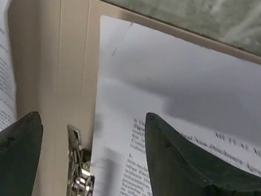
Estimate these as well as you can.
- Horizontal alignment with the clip near (80, 190) requires moving which way, left or right?
- left
- Find the distance between the clip near (80, 190) and the camera.
- 9.3 inches
